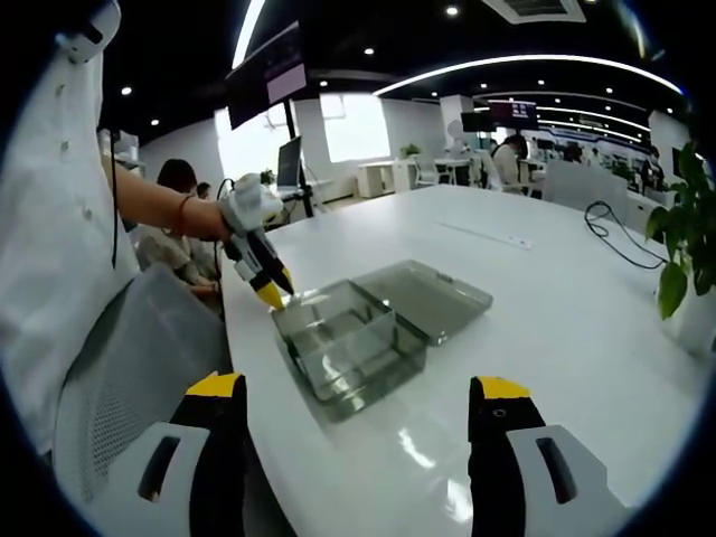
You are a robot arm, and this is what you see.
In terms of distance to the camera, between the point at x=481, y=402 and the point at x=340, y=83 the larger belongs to the point at x=340, y=83.
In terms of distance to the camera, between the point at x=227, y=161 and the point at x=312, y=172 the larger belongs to the point at x=312, y=172.
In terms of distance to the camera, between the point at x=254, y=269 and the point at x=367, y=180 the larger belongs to the point at x=367, y=180.
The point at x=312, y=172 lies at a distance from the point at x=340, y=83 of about 2.3m.
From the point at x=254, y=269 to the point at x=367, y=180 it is 4.8m.
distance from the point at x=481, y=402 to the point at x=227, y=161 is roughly 5.2m
